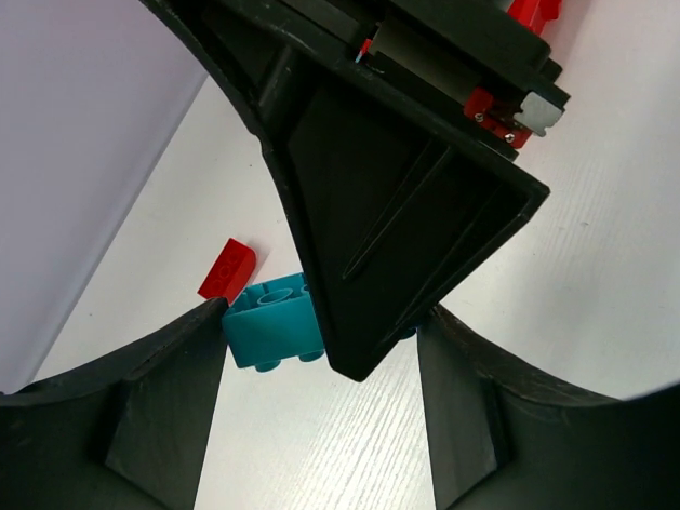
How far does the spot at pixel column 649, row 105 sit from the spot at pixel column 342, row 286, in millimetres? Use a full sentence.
The spot at pixel column 342, row 286 and the spot at pixel column 649, row 105 sit about 344 millimetres from each other.

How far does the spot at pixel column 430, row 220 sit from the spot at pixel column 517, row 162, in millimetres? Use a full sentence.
The spot at pixel column 517, row 162 and the spot at pixel column 430, row 220 sit about 288 millimetres from each other.

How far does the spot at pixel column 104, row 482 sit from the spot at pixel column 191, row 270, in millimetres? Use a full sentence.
The spot at pixel column 191, row 270 and the spot at pixel column 104, row 482 sit about 396 millimetres from each other.

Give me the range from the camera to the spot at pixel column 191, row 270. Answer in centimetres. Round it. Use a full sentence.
From where the picture was taken, the spot at pixel column 191, row 270 is about 45 centimetres away.

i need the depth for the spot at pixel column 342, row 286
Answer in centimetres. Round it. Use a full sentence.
From where the picture was taken, the spot at pixel column 342, row 286 is about 11 centimetres away.

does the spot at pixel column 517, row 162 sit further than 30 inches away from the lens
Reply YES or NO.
NO.

